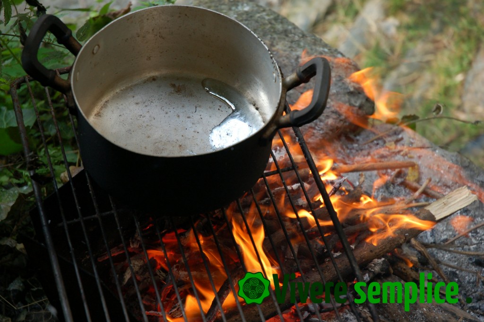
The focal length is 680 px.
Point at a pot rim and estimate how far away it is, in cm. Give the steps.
Pixel: (231, 147)
Edge pixels: (73, 65), (285, 99)
Size in the image = sqrt((285 - 73)^2 + (99 - 65)^2) = 215 px
Actual size ≈ 20.8 cm
Depth = focal length * actual size / size in the image = 680 * 20.8 / 215 = 65.8 cm
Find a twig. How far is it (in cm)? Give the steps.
Pixel: (417, 121)
Edge pixels: (362, 143), (480, 121)
Size in the image = sqrt((480 - 362)^2 + (143 - 121)^2) = 120 px
Actual size ≈ 17.9 cm
Depth = focal length * actual size / size in the image = 680 * 17.9 / 120 = 101.4 cm
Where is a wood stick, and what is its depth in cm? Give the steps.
Pixel: (373, 166)
Edge pixels: (332, 168), (416, 164)
Size in the image = sqrt((416 - 332)^2 + (168 - 164)^2) = 84 px
Actual size ≈ 11.4 cm
Depth = focal length * actual size / size in the image = 680 * 11.4 / 84 = 92.3 cm
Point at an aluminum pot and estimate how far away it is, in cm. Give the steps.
Pixel: (177, 104)
Edge pixels: (24, 68), (317, 117)
Size in the image = sqrt((317 - 24)^2 + (117 - 68)^2) = 297 px
Actual size ≈ 32.9 cm
Depth = focal length * actual size / size in the image = 680 * 32.9 / 297 = 75.3 cm
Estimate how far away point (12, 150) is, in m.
0.910
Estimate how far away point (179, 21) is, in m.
0.768
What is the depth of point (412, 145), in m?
1.007
